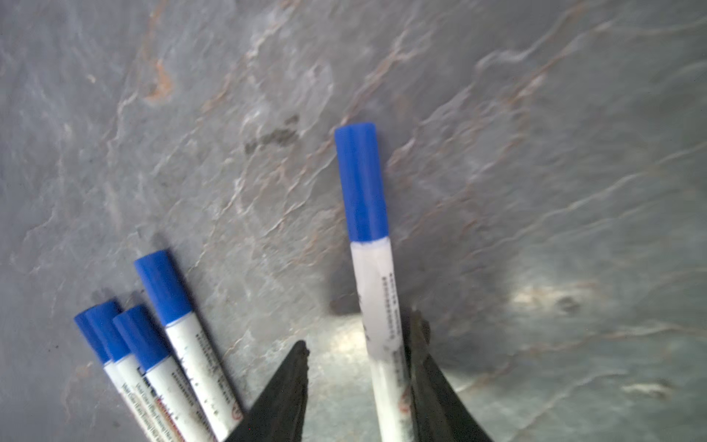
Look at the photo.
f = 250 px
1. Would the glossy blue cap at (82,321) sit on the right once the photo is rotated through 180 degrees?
Yes
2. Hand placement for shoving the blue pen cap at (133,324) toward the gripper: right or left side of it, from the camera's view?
Left
